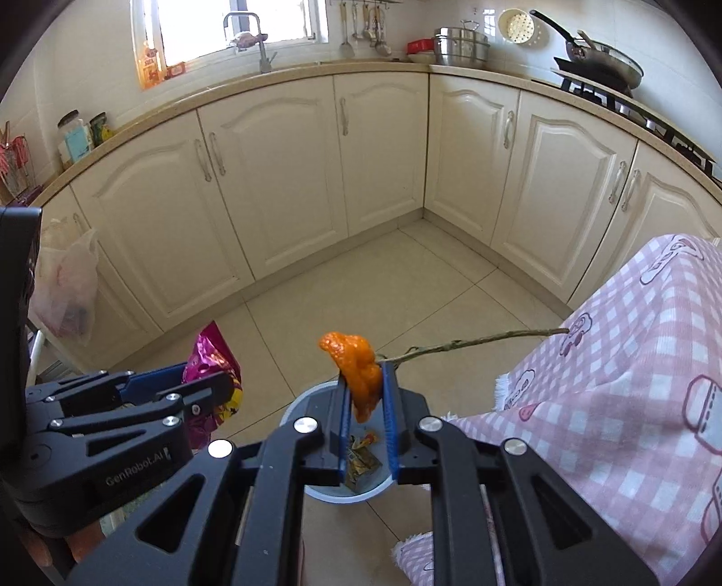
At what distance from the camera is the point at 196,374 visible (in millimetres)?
143

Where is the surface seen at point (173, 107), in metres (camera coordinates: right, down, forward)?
(-0.500, -0.509, 0.459)

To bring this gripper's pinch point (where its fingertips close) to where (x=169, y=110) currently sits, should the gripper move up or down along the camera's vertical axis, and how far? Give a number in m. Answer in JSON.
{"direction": "up", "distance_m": 0.538}

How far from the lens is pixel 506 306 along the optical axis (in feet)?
3.197

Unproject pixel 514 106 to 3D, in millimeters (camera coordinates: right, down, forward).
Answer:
(491, -639, 641)

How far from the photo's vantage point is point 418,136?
1.009 meters

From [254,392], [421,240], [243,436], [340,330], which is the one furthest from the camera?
[421,240]

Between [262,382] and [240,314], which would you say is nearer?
[262,382]

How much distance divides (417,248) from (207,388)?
1.178 m

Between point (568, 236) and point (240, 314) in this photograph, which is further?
point (240, 314)

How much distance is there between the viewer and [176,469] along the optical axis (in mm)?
67

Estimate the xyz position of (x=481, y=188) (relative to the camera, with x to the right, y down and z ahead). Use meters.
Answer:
(0.465, -0.451, 0.969)

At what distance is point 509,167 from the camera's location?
0.809 meters

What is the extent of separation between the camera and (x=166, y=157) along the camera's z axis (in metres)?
0.544

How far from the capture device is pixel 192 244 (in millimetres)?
768

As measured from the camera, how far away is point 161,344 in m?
0.893

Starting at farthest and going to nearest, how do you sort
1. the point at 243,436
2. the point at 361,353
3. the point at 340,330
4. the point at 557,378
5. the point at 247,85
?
the point at 340,330 > the point at 243,436 > the point at 247,85 > the point at 557,378 > the point at 361,353

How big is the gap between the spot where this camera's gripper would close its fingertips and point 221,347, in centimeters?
9.8

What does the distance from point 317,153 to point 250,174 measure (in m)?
0.235

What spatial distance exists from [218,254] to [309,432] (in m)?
0.937

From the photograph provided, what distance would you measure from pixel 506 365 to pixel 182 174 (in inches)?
45.62

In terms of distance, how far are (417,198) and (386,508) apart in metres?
1.252

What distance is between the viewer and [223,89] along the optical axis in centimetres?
51.4

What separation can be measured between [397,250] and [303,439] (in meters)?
1.191

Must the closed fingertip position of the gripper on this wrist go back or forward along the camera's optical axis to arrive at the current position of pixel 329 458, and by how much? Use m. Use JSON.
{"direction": "back", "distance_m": 0.061}

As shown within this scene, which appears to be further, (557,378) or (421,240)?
(421,240)

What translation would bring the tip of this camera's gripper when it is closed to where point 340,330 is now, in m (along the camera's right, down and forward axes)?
(-0.083, 0.061, 0.823)
